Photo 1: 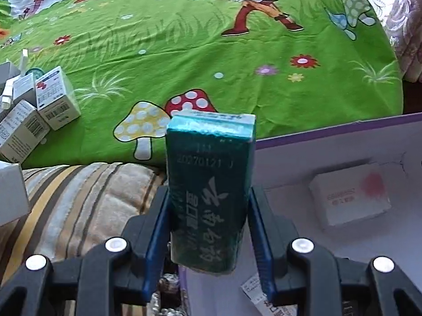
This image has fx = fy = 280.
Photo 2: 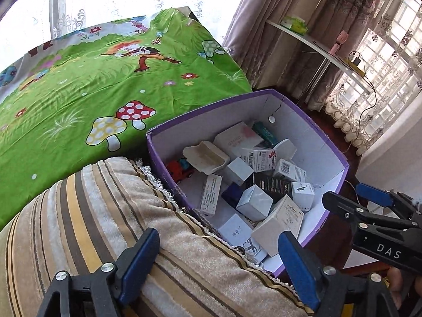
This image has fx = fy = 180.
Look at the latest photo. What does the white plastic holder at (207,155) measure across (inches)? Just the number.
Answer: 2.6
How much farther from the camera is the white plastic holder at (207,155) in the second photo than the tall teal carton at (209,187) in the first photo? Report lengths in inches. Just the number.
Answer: 9.2
